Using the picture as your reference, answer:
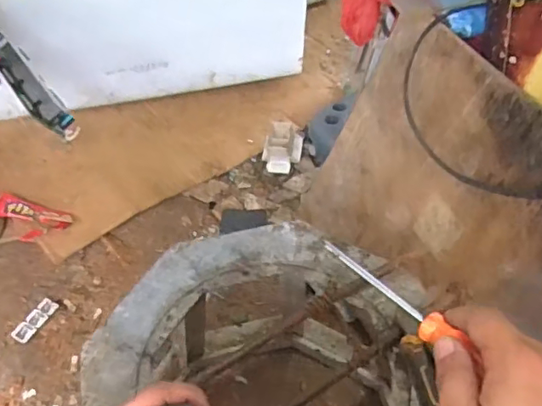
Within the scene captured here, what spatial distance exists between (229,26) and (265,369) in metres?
0.806

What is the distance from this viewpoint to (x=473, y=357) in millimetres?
329

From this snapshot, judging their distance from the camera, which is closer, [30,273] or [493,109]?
[493,109]

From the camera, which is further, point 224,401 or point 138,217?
point 138,217

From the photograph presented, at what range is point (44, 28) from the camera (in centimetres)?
122.1

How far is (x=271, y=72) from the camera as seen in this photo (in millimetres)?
1470

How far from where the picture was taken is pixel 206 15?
4.415 feet

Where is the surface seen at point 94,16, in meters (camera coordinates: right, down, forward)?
(-0.388, -0.410, 1.266)

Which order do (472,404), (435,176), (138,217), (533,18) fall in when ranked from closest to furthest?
(472,404) → (533,18) → (435,176) → (138,217)

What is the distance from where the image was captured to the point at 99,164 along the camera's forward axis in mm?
1255

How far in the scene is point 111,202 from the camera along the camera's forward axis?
47.54 inches

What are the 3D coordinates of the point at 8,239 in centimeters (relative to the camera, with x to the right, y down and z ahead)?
(-51.2, 7.1, 112.8)

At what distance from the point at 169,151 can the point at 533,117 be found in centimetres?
80.9

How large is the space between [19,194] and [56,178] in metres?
0.079

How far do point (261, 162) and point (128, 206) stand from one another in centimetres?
33.4

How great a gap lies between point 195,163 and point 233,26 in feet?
1.132

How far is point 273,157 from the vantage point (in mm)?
1338

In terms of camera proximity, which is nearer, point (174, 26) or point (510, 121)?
point (510, 121)

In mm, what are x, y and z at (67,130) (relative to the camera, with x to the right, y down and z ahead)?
(-343, -123, 974)

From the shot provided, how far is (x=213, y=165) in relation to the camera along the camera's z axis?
1324 mm

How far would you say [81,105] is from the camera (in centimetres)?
135.8

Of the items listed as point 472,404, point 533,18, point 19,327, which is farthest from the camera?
point 19,327

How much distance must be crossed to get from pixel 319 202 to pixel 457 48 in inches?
16.81
